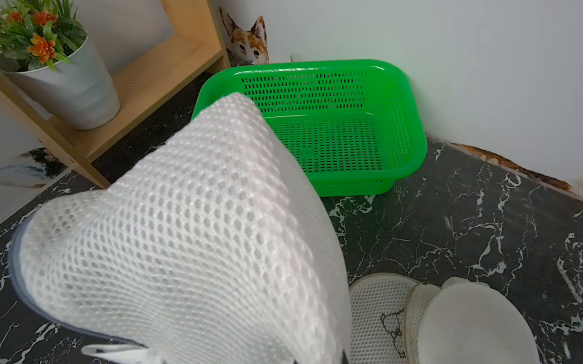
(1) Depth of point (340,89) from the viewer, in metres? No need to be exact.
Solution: 0.58 m.
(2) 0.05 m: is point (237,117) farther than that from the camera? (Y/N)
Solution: Y.
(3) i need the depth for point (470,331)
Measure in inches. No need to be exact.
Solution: 13 in.
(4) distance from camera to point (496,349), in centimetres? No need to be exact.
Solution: 31 cm.
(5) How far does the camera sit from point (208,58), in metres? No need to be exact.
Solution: 0.65 m.
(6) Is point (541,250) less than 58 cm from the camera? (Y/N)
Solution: Y.
